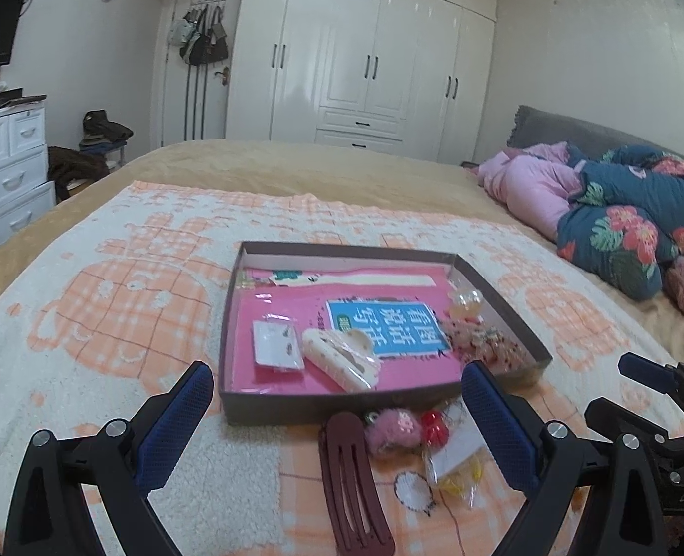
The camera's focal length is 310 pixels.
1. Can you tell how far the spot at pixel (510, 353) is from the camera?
approx. 10.5 in
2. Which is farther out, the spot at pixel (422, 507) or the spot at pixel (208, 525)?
the spot at pixel (422, 507)
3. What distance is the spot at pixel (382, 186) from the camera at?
approx. 35.4 in
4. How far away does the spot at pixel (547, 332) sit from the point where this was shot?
approx. 13.6 in
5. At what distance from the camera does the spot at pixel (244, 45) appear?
approx. 76.9 in
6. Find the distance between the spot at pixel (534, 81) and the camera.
approx. 69.5 in
